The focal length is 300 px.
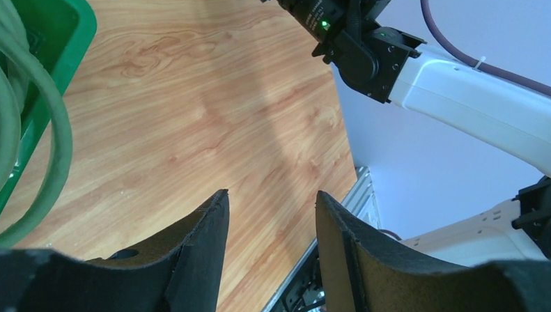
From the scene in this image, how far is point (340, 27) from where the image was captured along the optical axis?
1.030 feet

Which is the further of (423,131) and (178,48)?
(423,131)

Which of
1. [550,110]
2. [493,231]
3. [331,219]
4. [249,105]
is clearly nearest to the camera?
[331,219]

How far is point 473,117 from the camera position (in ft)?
0.917

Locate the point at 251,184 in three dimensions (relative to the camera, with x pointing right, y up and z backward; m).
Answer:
(-0.034, -0.041, -0.426)

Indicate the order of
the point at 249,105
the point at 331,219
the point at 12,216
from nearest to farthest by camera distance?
the point at 331,219
the point at 12,216
the point at 249,105

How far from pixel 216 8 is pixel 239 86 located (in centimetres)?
9.9

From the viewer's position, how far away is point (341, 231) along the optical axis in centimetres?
9.2

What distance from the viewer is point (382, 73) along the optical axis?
0.988ft

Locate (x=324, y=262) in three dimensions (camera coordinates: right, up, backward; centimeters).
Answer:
(1.9, -4.1, -11.4)

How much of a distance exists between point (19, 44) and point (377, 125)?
64.6cm

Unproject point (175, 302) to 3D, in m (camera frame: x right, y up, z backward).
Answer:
(-0.022, -0.033, -0.066)

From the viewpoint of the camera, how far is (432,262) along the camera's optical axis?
6.7 cm

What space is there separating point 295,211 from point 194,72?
276 mm

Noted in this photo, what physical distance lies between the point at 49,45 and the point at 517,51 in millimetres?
639

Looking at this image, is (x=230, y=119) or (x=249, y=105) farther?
(x=249, y=105)

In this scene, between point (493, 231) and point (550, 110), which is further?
point (493, 231)

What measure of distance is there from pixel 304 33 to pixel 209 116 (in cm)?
27.5

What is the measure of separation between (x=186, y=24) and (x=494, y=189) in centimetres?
65.2

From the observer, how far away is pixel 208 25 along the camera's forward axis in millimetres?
371

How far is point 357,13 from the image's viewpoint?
0.295 meters

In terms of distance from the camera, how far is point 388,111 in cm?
66.0

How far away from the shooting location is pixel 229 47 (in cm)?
39.9
